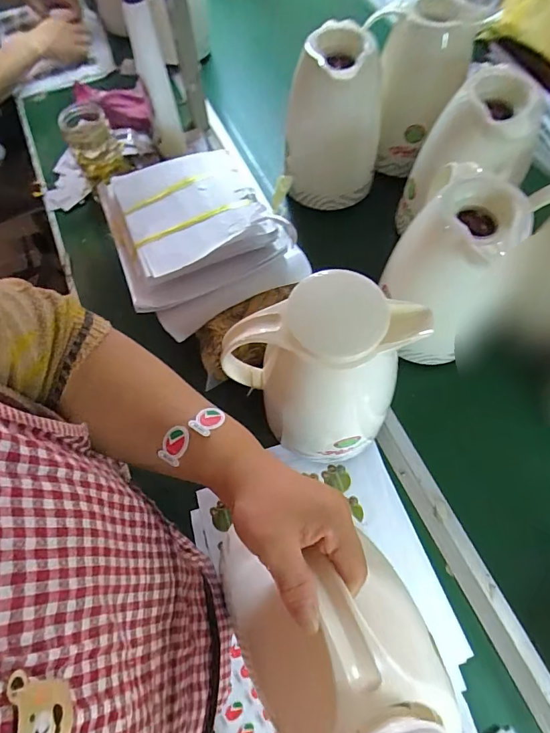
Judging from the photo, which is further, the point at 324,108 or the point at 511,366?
the point at 324,108

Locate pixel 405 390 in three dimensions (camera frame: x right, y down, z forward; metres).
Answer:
(0.200, 0.038, 0.646)

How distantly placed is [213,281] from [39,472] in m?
0.389

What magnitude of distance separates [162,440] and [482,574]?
16.76 inches

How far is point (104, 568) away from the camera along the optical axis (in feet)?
0.770

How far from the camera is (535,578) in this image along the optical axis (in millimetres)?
571

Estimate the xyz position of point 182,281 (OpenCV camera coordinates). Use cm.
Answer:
(-12.3, -11.3, 55.9)

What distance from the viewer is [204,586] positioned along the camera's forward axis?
36.5cm

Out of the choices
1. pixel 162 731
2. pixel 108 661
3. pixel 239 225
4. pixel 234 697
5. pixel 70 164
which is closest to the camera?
pixel 108 661

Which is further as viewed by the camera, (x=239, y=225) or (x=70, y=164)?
(x=70, y=164)

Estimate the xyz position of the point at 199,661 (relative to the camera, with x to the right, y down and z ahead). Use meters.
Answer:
(-0.059, 0.232, 0.331)

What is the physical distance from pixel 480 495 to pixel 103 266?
74.1 cm

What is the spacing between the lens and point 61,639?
0.197 meters

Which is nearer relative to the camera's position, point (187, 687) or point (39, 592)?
point (39, 592)

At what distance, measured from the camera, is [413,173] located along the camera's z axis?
2.163ft

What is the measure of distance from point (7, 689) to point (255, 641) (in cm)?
22.0

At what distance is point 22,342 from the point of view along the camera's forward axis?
0.282 meters

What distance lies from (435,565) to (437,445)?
7.35 inches

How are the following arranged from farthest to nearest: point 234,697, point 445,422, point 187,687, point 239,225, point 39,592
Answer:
point 445,422 → point 239,225 → point 234,697 → point 187,687 → point 39,592

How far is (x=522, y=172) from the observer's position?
0.585 meters

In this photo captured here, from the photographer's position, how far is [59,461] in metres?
0.237

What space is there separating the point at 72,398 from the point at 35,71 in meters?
1.030

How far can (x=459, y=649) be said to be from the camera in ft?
1.555
